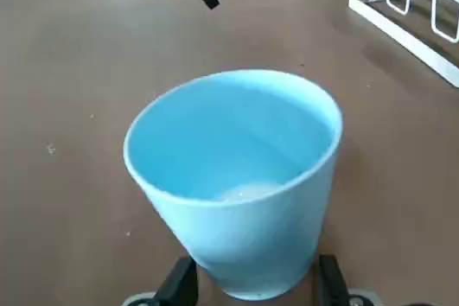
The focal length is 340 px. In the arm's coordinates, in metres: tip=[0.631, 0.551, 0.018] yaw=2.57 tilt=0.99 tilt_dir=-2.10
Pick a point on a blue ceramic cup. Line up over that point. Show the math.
Blue ceramic cup: pixel (251, 234)
Spot straight below the gripper: (261, 278)
Error right in the image ≈ 0.005 m (as if seen from straight overhead; perspective puts the point's pixel left of the landing spot)
Error up in the image ≈ -0.022 m (as if seen from straight overhead; perspective puts the point's pixel above the landing spot)
Image right, in the arm's axes = (cos(yaw), sin(yaw)) = (cos(2.57), sin(2.57)) = (-0.841, 0.541)
Image up, in the arm's axes = (-sin(yaw), cos(yaw)) = (-0.541, -0.841)
Move = error right × image right + error up × image up = 0.005 × (-0.841, 0.541) + (-0.022) × (-0.541, -0.841) = (0.008, 0.021) m
Target = tip + move = (0.631, 0.551) + (0.008, 0.021) = (0.639, 0.572) m
Distance to move = √(0.008² + 0.021²) = 0.022 m
Already lined up (within 0.02 m)? 0.022 ≥ 0.02, so no
